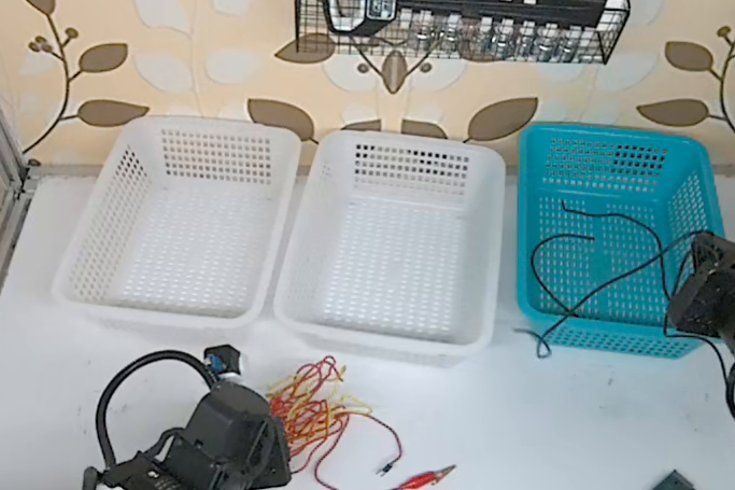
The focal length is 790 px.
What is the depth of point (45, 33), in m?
1.080
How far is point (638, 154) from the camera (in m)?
1.141
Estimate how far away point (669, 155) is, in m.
1.136
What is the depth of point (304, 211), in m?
1.042
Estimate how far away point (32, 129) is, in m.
1.211
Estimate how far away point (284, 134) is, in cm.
114.5
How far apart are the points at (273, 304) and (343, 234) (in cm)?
23.7
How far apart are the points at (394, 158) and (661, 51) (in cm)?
39.7
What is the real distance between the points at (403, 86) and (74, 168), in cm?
52.0
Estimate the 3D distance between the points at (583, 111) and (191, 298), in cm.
63.5
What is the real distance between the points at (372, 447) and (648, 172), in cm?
57.9
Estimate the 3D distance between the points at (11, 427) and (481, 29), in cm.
73.6
